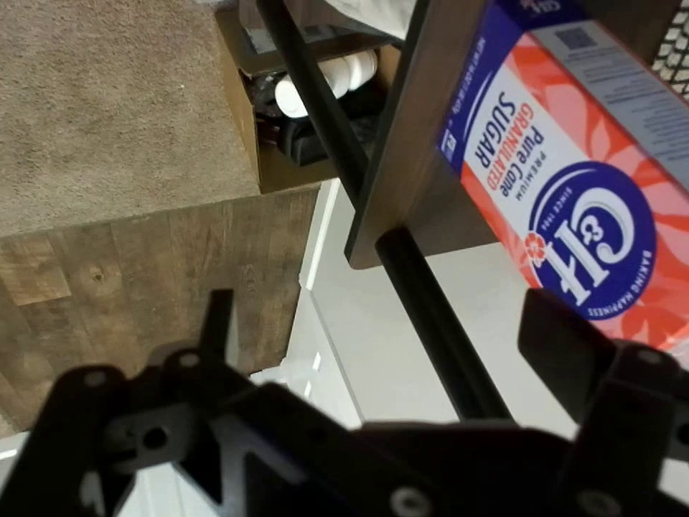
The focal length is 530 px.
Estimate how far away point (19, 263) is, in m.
1.382
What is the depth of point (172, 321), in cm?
185.2
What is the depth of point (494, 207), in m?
0.282
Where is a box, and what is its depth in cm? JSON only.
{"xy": [592, 162], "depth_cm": 21.0}
